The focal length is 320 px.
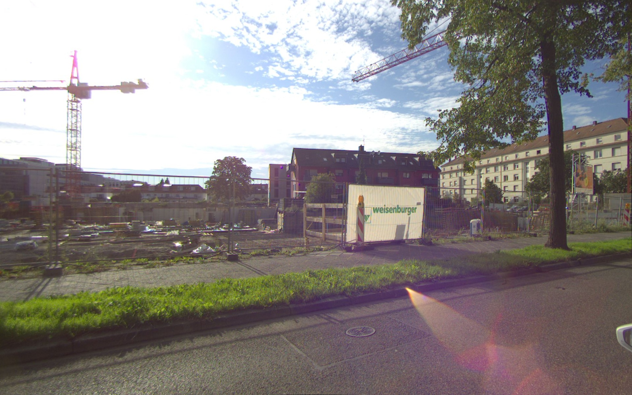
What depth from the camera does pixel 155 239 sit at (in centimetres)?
2846

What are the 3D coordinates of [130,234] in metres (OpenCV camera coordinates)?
(-19.09, 3.34, 32.96)

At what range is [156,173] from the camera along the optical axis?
23.9 feet

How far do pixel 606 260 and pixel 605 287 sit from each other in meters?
4.35

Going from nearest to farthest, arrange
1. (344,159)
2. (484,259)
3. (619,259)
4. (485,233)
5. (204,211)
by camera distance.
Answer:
(484,259)
(619,259)
(485,233)
(204,211)
(344,159)

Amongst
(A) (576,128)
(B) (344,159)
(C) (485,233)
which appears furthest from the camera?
(A) (576,128)

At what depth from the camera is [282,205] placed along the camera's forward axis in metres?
56.1

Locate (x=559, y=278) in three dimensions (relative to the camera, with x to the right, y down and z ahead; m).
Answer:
(5.21, 1.63, 7.00)

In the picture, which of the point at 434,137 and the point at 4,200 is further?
the point at 434,137

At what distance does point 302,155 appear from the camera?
2766 inches

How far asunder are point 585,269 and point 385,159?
69023 millimetres

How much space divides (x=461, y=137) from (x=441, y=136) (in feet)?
2.67

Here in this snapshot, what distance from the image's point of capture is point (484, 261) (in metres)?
7.69

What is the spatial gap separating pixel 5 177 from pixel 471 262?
981 cm

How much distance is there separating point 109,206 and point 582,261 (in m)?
68.2

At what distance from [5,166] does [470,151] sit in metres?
11.5

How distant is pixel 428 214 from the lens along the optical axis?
58397 mm

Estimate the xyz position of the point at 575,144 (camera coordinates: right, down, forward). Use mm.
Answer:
(58700, -12233, 73861)

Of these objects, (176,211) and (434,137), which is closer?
(434,137)

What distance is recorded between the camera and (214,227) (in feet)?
167

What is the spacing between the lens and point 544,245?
994cm

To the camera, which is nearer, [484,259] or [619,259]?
[484,259]

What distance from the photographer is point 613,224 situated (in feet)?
65.8
